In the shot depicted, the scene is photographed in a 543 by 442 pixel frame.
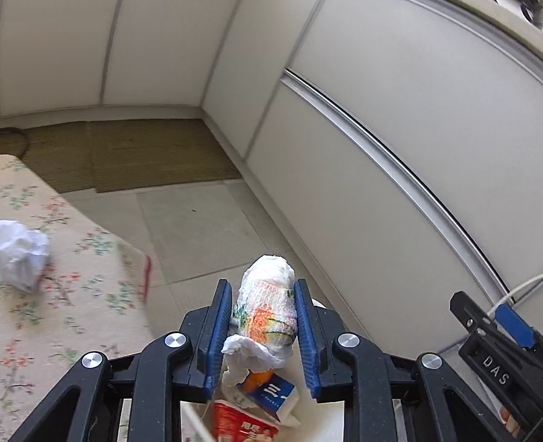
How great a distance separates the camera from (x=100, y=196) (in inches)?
25.14

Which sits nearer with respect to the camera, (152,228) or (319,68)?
(319,68)

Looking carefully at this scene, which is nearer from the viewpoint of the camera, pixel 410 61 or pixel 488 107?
pixel 488 107

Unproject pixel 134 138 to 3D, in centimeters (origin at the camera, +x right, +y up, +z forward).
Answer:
(-47.2, 28.4, 84.7)

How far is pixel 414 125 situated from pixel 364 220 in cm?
21.6

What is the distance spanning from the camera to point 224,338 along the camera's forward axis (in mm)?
91

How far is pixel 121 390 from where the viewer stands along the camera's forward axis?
60 mm

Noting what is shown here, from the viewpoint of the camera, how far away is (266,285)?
11.4cm

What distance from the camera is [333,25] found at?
0.503 meters

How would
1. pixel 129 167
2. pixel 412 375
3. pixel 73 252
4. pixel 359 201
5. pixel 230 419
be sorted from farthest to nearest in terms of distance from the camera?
pixel 129 167
pixel 359 201
pixel 230 419
pixel 73 252
pixel 412 375

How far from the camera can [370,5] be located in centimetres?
41.9

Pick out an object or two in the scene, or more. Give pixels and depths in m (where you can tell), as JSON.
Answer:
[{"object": "floral table", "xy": [17, 331]}, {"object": "crumpled printed paper wad", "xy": [266, 309], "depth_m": 0.105}, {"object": "white paper ball", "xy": [19, 253]}, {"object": "brown mat", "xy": [129, 156], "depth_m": 0.782}]

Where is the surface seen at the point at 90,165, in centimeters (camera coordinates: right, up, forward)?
(-53.8, 16.6, 68.9)

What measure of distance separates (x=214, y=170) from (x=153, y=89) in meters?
0.383

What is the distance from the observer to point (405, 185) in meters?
0.461

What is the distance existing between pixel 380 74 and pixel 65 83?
89.9cm

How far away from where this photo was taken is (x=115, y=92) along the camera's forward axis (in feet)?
2.511

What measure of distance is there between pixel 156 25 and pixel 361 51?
64.0 centimetres
